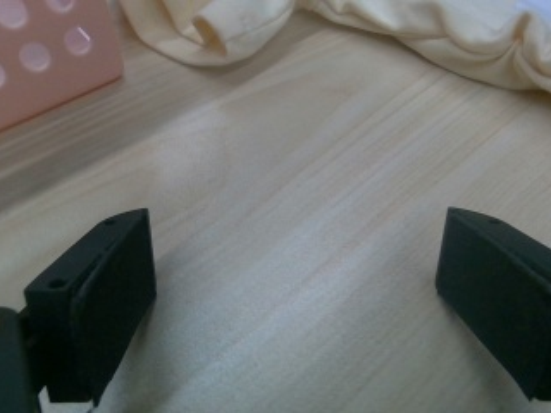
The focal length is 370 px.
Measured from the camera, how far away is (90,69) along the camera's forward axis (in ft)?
0.450

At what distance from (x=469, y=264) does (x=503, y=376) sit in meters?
0.034

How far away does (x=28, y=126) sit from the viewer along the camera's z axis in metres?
0.132

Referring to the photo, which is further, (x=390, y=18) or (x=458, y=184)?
(x=390, y=18)

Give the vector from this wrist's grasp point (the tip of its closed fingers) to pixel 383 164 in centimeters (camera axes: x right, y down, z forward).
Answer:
(3.1, -2.1, 1.6)

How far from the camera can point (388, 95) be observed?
0.492 feet

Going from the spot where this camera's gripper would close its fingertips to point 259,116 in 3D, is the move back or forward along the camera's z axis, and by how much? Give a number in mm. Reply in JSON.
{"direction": "forward", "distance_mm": 27}

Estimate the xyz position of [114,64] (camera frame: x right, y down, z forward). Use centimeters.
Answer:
(-6.3, -5.6, 14.4)

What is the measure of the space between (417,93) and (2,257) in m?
0.155

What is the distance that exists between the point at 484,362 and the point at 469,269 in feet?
0.097

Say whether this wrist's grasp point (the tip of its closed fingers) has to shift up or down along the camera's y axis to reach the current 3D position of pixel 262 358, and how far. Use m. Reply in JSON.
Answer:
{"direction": "down", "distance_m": 0.030}

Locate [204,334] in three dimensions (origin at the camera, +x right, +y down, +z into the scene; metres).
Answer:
(-0.018, 0.032, 0.093)

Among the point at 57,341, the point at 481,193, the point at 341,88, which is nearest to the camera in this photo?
the point at 57,341

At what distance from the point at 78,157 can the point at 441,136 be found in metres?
0.129

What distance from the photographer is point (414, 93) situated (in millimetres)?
151

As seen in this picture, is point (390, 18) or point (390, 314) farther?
point (390, 18)

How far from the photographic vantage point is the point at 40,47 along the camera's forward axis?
0.121m

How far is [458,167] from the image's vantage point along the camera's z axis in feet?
0.423

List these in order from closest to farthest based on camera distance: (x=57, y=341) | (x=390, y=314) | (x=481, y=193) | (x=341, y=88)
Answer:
(x=57, y=341) < (x=390, y=314) < (x=481, y=193) < (x=341, y=88)

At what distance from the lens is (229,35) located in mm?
140

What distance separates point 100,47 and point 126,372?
0.375ft

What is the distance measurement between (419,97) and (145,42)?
0.119 m

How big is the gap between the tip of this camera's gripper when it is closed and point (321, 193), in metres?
0.016

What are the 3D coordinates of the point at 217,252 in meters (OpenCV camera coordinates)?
(-0.017, 0.013, 0.106)

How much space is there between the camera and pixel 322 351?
92 millimetres

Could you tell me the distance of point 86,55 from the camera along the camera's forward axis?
5.26 inches

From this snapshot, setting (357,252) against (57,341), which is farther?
(357,252)
